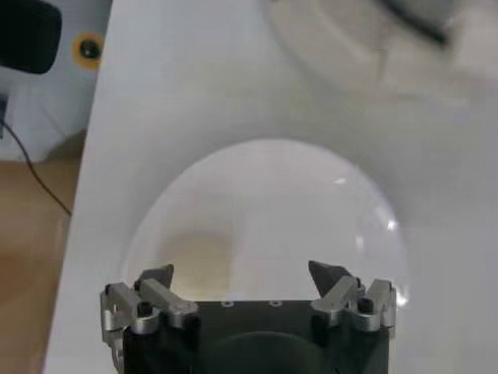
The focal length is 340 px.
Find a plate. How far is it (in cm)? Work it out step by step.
Location: (308, 204)
Edges: (145, 217), (395, 225)
Span in pixels = √((395 − 145)² + (225 − 217)²) = 250 px
True span ≈ 27.1 cm
Depth = focal length × true span / span in pixels = 340 × 27.1 / 250 = 36.9 cm
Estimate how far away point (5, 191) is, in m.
1.045
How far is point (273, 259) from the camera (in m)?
0.369
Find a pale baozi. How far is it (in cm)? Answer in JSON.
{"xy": [196, 259], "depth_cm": 35.2}
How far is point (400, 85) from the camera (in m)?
0.257
